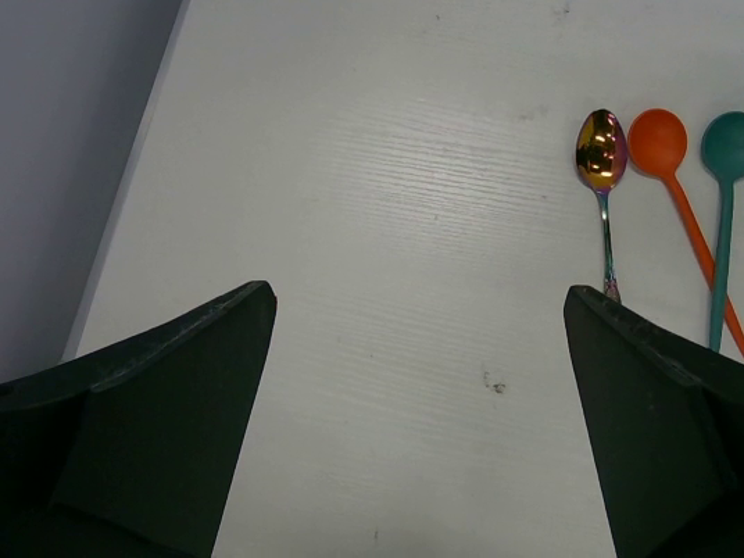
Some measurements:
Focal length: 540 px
Would a straight-line move of 0.2m from the gripper's fingertips be enough to reach the teal spoon located at <732, 149>? Yes or no?
No.
From the camera's perspective, does the hand sit right or left of the iridescent spoon located at <603, 154>?
Left.
On which side of the orange spoon located at <658, 138> does the gripper appear in the picture, right or left?
Left.
Would a 0.4m advance along the gripper axis move the fingertips beyond the level of the iridescent spoon located at <603, 154>? Yes or no?
Yes.
